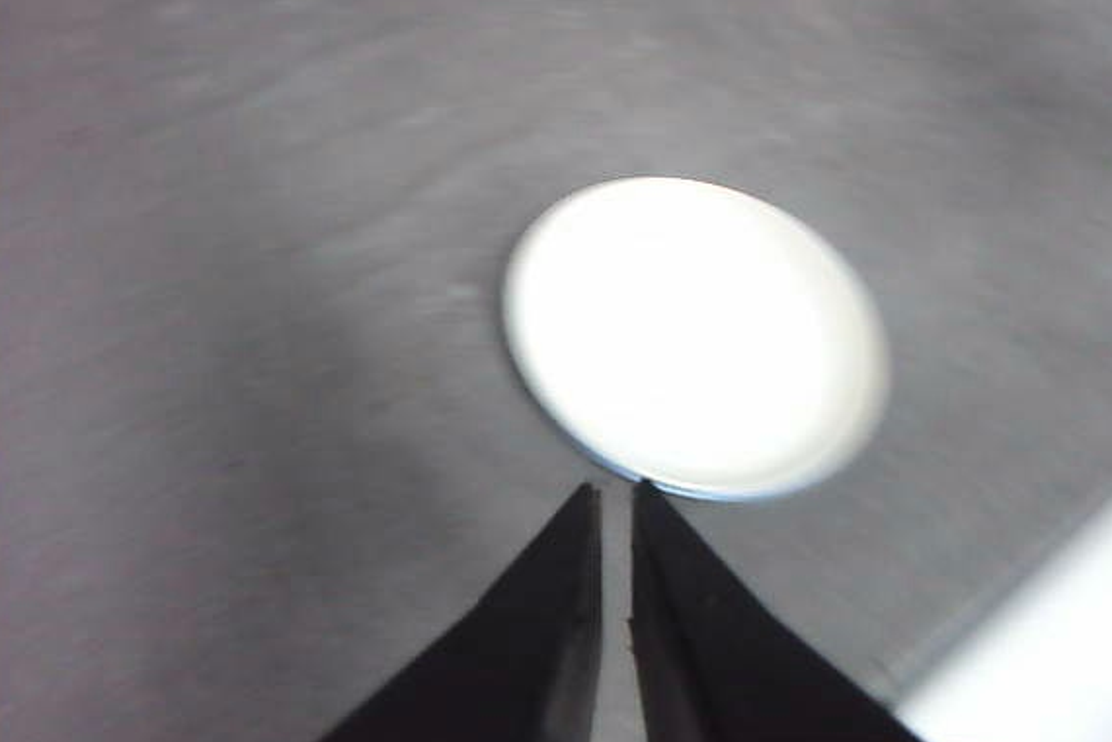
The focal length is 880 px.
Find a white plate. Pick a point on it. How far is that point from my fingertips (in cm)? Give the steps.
Where the fingertips would meet: at (624, 508), depth ≈ 12.3 cm
White plate: at (695, 334), depth ≈ 50.4 cm
Forward = object depth - fingertip depth = 50.4 - 12.3 = 38.1 cm
Right of the fingertips ≈ 4.3 cm
Down from the fingertips ≈ -0.7 cm
Distance = √(forward² + right² + down²) = √(38.1² + 4.3² + (-0.7)²) = 38.3 cm
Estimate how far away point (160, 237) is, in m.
0.509
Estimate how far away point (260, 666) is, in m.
0.395
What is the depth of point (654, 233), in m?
0.535
